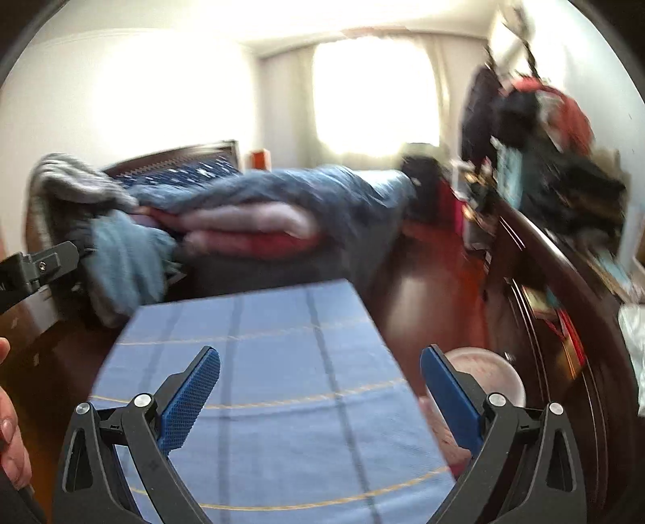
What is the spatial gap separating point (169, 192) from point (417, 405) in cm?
124.5

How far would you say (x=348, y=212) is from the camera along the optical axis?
0.664 metres

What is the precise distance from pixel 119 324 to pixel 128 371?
1.299 feet

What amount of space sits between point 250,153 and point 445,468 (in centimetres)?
356.6

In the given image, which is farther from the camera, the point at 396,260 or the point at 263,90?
the point at 263,90

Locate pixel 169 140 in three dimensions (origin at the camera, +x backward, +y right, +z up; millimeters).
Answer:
(-1902, -1525, 1399)

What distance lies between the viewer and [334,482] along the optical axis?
0.210 metres

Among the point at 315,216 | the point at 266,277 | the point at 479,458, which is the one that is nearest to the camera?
the point at 479,458

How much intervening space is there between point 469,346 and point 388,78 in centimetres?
301.6

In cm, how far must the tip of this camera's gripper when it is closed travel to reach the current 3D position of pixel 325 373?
26.0

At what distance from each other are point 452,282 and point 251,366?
1.504 m

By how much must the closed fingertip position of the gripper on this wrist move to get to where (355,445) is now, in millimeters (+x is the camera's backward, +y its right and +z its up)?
(-123, 45, -172)

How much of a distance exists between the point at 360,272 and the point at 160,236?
0.817 meters

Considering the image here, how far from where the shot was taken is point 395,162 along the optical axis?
2710 millimetres

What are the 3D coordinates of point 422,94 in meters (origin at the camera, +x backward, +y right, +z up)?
(-2.154, 1.238, 2.173)

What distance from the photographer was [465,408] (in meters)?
0.066

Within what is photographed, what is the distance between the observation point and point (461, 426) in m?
0.066

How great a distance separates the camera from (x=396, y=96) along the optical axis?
229.5 centimetres

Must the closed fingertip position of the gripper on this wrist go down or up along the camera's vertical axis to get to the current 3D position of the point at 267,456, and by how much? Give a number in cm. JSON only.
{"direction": "down", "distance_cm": 18.7}

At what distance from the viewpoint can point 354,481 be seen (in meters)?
0.209

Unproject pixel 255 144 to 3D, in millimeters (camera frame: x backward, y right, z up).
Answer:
(-3101, -906, 1904)

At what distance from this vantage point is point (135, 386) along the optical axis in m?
0.324

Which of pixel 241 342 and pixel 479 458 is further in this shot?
pixel 241 342

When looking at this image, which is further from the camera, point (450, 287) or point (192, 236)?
point (450, 287)

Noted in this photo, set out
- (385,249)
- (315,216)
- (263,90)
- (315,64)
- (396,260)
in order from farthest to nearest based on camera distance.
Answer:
(263,90)
(315,64)
(396,260)
(385,249)
(315,216)

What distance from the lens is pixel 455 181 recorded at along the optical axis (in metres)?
2.019

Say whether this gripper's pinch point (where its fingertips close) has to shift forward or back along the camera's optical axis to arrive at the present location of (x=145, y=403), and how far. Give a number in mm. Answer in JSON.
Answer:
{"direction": "back", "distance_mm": 69}
